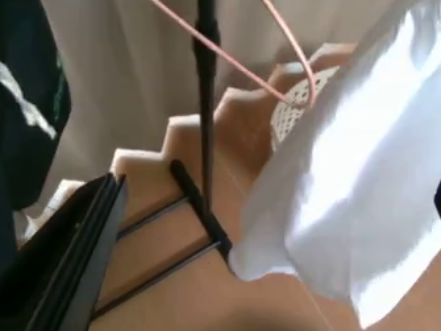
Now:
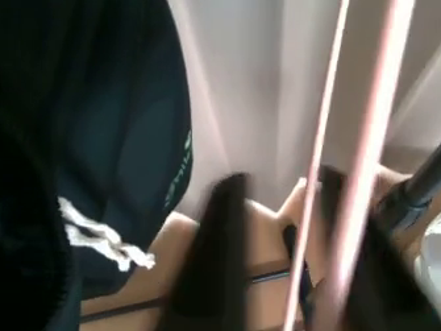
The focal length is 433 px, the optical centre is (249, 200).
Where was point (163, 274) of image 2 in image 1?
hidden
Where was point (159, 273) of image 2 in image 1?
hidden
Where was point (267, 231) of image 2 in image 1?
[155, 173]
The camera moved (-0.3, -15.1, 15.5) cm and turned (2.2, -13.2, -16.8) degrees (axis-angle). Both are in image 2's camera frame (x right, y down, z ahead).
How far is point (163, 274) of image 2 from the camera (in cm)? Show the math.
Same point in image 1: hidden, so can't triangulate
Depth by eye ≈ 115.6 cm
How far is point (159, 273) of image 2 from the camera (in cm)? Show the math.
Same point in image 1: hidden, so can't triangulate
Depth by eye ≈ 116.1 cm
